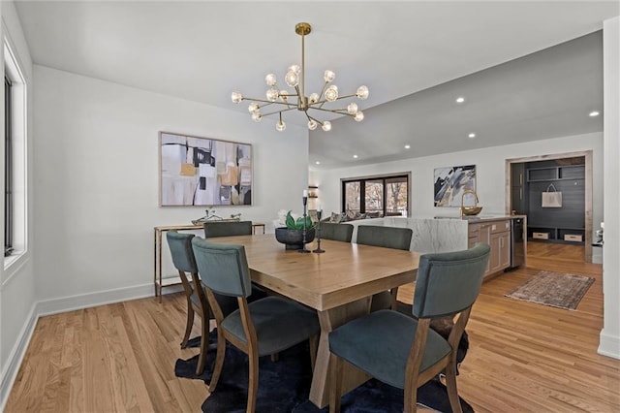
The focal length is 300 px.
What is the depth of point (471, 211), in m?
4.551
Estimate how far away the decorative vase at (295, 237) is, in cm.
221.9
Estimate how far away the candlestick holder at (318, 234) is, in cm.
216.4
